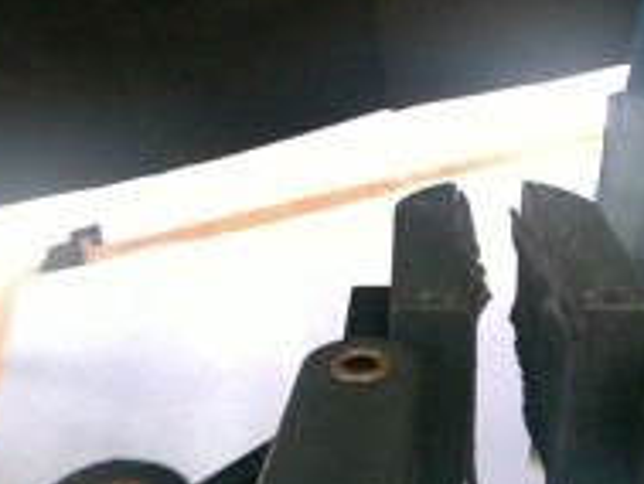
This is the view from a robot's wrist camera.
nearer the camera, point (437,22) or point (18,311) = Point (18,311)
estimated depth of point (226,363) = 30 centimeters
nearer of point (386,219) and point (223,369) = Point (223,369)
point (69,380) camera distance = 31 centimeters
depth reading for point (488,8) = 111 centimeters
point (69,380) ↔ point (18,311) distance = 6 centimeters
